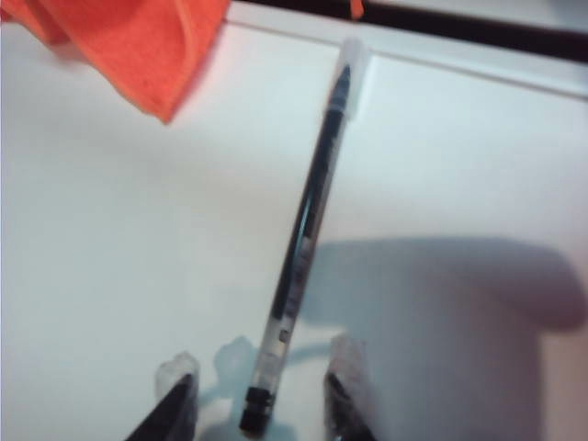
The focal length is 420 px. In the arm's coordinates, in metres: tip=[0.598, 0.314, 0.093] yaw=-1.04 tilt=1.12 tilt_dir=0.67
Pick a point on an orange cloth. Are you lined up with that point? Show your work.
Orange cloth: pixel (148, 45)
Spot straight below the gripper: (300, 403)
Offset right in the picture: about -0.081 m
Offset up in the picture: about 0.172 m
Picture right, in the arm's axes = (cos(yaw), sin(yaw)) = (cos(-1.04), sin(-1.04)) = (0.506, -0.862)
Picture up, in the arm's axes = (-sin(yaw), cos(yaw)) = (0.862, 0.506)
Move = offset right * picture right + offset up * picture up = -0.081 * (0.506, -0.862) + 0.172 * (0.862, 0.506) = (0.107, 0.157) m
Target = tip + move = (0.598, 0.314) + (0.107, 0.157) = (0.705, 0.471) m
Distance to move = sqrt(0.107^2 + 0.157^2) = 0.190 m
Lined up (within 0.02 m)? 0.190 >= 0.02, so no
